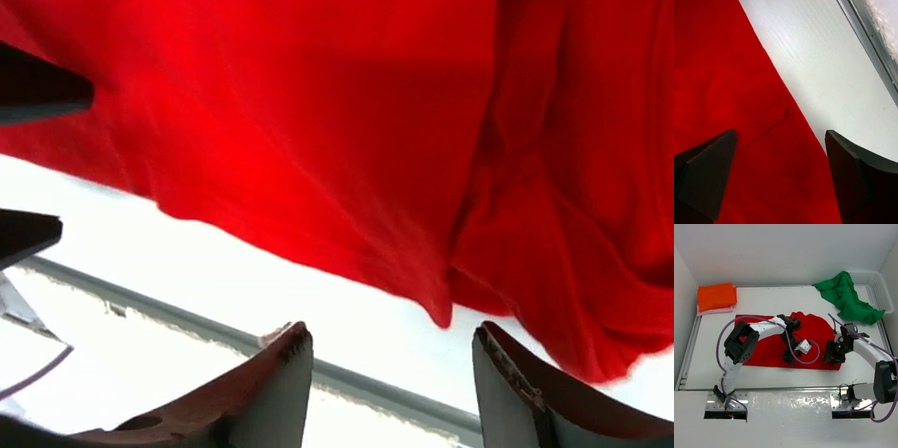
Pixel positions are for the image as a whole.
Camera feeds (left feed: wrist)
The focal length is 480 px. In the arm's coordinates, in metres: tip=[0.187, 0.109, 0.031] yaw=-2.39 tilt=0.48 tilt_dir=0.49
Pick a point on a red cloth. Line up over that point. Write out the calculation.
Red cloth: pixel (365, 108)
Where the gripper would land: (421, 281)
Error right in the image ≈ -0.018 m
Error up in the image ≈ 0.060 m
Image right, in the arm's axes = (cos(yaw), sin(yaw)) = (cos(-2.39), sin(-2.39)) = (-0.731, -0.683)
Image up, in the arm's axes = (-sin(yaw), cos(yaw)) = (0.683, -0.731)
Move = error right × image right + error up × image up = -0.018 × (-0.731, -0.683) + 0.060 × (0.683, -0.731) = (0.054, -0.032) m
New position = tip + move = (0.187, 0.109) + (0.054, -0.032) = (0.241, 0.077) m
Distance to move = √(0.054² + (-0.032)²) = 0.063 m
Already lined up (within 0.02 m)? 0.063 ≥ 0.02, so no
